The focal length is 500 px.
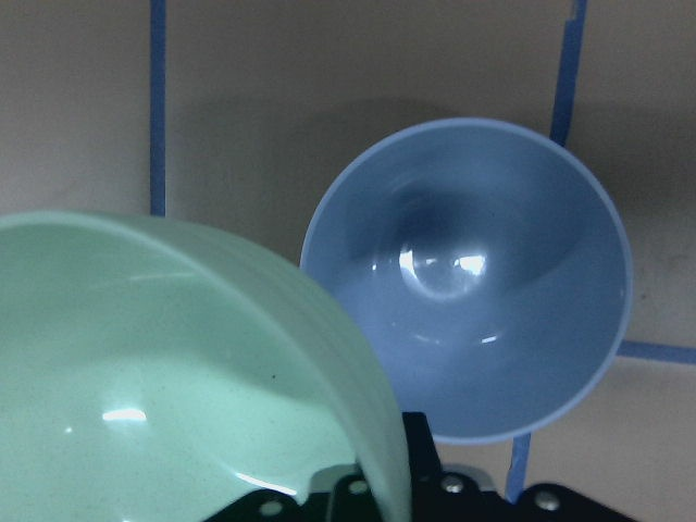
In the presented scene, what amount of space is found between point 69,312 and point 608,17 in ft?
0.965

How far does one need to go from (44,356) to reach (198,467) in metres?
0.067

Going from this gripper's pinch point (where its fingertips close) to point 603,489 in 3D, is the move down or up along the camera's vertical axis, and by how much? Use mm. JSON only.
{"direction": "down", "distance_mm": 85}

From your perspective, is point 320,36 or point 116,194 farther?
point 116,194

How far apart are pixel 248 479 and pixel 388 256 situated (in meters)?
0.150

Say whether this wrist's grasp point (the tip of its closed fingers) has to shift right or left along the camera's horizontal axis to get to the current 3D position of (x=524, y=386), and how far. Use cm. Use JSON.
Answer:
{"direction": "right", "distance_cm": 7.5}

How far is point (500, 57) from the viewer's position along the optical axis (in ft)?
0.923

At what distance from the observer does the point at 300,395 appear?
178mm

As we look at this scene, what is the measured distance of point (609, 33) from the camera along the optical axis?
0.272 meters

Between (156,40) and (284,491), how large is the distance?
26.9 centimetres

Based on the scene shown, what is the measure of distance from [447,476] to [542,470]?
0.241 m

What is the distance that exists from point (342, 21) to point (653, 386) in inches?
11.14

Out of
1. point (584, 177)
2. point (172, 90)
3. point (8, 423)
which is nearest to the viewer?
point (8, 423)

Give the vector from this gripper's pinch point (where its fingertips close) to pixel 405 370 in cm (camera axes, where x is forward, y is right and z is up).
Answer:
(11.7, 1.7, -0.2)

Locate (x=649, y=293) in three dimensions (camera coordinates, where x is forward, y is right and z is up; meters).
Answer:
(0.291, 0.173, -0.017)

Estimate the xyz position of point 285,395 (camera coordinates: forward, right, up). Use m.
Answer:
(0.180, -0.023, -0.047)

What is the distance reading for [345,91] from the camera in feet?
0.974

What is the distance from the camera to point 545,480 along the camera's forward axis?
0.320m

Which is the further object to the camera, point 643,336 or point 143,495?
point 643,336

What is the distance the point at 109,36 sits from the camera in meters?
0.311

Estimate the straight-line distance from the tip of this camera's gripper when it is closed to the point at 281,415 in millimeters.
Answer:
44

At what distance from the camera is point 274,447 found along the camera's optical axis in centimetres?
18.7

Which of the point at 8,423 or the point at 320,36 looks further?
the point at 320,36

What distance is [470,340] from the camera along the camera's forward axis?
0.963 ft

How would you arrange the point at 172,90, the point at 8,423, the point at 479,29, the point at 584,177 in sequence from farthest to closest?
the point at 172,90, the point at 479,29, the point at 584,177, the point at 8,423

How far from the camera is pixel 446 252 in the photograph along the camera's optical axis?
0.970ft

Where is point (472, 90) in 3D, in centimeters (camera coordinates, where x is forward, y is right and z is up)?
(28.6, 6.9, 9.8)
